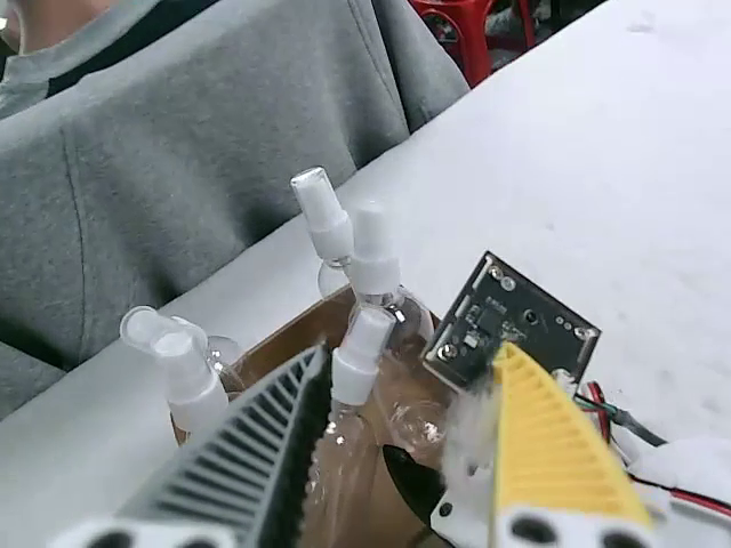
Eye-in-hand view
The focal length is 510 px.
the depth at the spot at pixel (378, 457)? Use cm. 31
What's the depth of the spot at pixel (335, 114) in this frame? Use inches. 20
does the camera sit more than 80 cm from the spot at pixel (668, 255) No
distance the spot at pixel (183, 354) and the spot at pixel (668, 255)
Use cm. 31
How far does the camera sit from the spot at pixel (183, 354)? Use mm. 214
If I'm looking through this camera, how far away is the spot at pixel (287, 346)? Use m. 0.37
